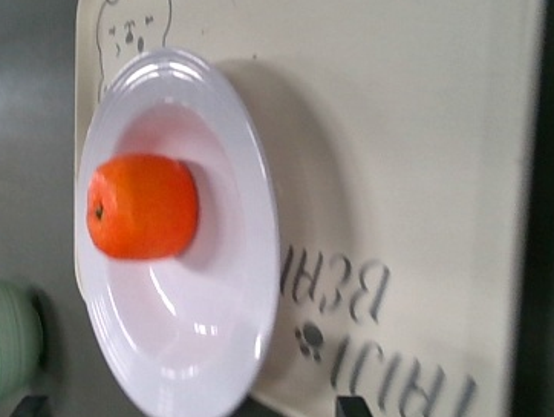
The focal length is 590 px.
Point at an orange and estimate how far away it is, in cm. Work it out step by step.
Location: (143, 200)
Opposite edges: (87, 206), (198, 206)
Apparent size = 198 - 87 = 111 px
Actual size ≈ 6.8 cm
Distance = focal length · actual size / apparent size = 590 · 6.8 / 111 = 36.1 cm
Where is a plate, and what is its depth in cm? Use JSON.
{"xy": [182, 325], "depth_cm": 39.6}
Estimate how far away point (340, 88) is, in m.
0.280
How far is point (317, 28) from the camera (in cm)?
29.1
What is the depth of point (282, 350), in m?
0.320
